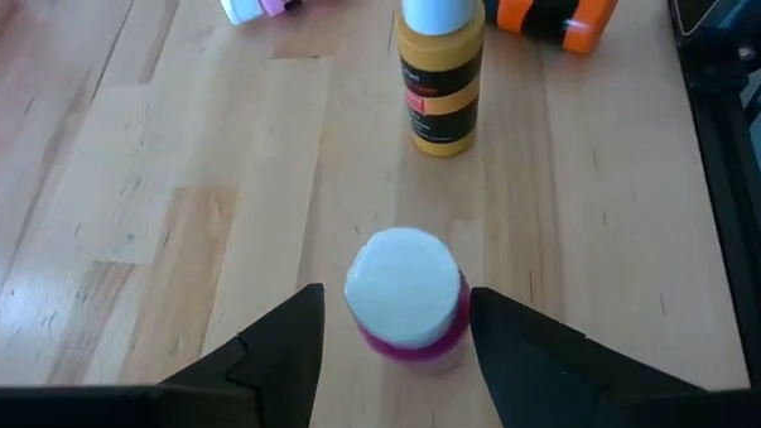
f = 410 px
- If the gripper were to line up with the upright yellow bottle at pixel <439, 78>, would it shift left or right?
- right
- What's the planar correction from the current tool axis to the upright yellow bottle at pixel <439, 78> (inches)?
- 0.8 in right / 2.2 in up
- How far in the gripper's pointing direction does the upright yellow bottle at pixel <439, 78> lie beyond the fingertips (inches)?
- 3.0 in
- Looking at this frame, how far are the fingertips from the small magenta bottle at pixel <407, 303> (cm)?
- 1.6 cm
